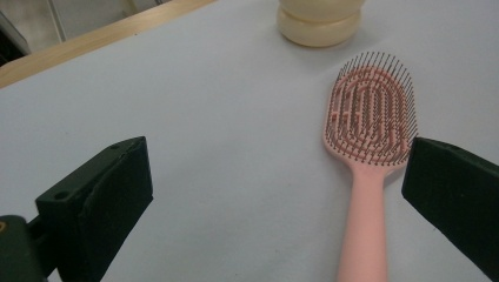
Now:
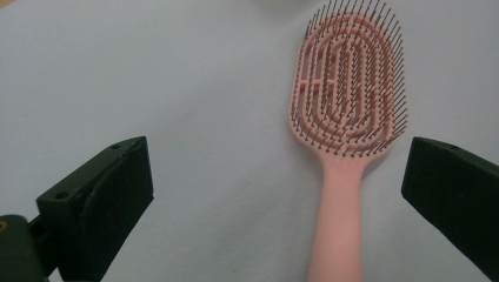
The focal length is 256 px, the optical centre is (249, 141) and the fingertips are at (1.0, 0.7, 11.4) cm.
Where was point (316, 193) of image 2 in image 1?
[346, 195]
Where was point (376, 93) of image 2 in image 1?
[393, 124]
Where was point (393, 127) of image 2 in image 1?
[407, 145]
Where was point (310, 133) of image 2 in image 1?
[341, 147]
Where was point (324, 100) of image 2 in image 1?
[352, 126]
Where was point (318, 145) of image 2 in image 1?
[348, 155]
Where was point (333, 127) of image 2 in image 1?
[359, 144]
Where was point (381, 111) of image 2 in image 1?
[398, 136]
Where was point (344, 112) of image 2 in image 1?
[368, 134]
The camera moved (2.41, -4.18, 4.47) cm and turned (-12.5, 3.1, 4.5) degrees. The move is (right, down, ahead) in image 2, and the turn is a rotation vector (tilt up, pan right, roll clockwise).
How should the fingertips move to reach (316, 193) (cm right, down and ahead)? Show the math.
Match in image 1: (346, 195)
Lens distortion: small
With the camera's turn undone = (346, 195) rotated by (12.5, -3.1, -4.5) degrees = (330, 131)
Shift in y = 131 - 193 = -62 px
Pixels from centre = 131 - 141 = -10 px
Depth = (focal length × move down - pixels from centre × move ahead) / shift = (256 × (-4.18) - (-10) × 4.47) / (-62) = (-1070.08 - (-44.7)) / (-62) = -1025.38 / (-62) = 16.5 cm
Right of the camera = (x - centre x) × depth / focal length = (316 - 249) × 16.5 / 256 = 4.3 cm
Down from the camera = (y - centre y) × depth / focal length = (193 - 141) × 16.5 / 256 = 3.4 cm
From the fingertips = (right, down, depth) - fingertips = (4.3, 3.4, 16.5) - (1.0, 0.7, 11.4) = (3.3, 2.7, 5.1) cm
Between the fingers? no
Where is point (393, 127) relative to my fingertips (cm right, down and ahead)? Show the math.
Match in image 1: (407, 145)
Lens distortion: small
With the camera's turn undone = (407, 145) rotated by (12.5, -3.1, -4.5) degrees = (390, 77)
Shift in y = 77 - 127 = -50 px
Pixels from centre = 77 - 141 = -64 px
Depth = (focal length × move down - pixels from centre × move ahead) / shift = (256 × (-4.18) - (-64) × 4.47) / (-50) = (-1070.08 - (-286.08)) / (-50) = -784 / (-50) = 15.7 cm
Right of the camera = (x - centre x) × depth / focal length = (393 - 249) × 15.7 / 256 = 8.8 cm
Down from the camera = (y - centre y) × depth / focal length = (127 - 141) × 15.7 / 256 = -0.9 cm
From the fingertips = (right, down, depth) - fingertips = (8.8, -0.9, 15.7) - (1.0, 0.7, 11.4) = (7.8, -1.6, 4.3) cm
Between the fingers? no
